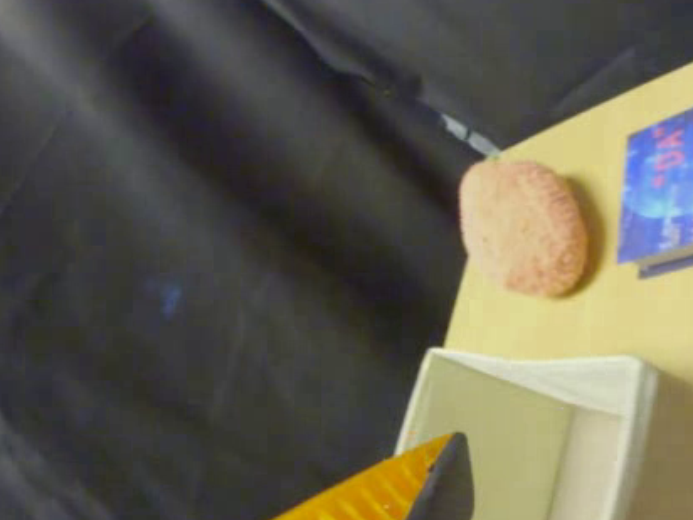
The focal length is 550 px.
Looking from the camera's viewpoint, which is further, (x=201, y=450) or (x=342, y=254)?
(x=342, y=254)

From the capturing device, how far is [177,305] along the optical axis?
75.4 centimetres

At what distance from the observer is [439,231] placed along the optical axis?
35.48 inches

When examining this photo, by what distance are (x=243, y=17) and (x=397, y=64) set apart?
277mm

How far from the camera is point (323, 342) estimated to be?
81.4 centimetres

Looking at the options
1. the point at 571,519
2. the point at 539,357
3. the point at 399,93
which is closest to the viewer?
the point at 571,519

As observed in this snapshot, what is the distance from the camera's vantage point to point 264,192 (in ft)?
2.67

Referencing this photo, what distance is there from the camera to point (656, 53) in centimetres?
61.0

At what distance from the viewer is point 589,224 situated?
55.7cm

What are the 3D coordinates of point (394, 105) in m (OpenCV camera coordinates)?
(0.068, -0.292, 0.898)

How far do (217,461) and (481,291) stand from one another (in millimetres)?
476

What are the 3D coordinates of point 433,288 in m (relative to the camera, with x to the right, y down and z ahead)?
(0.139, 0.052, 0.883)

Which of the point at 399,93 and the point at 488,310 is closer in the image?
the point at 488,310

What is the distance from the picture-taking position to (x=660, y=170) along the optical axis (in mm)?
436

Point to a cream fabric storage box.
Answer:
(591, 517)

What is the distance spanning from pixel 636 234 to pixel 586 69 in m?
0.41

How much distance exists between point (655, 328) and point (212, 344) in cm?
57.7

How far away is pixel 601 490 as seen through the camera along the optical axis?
1.250 ft
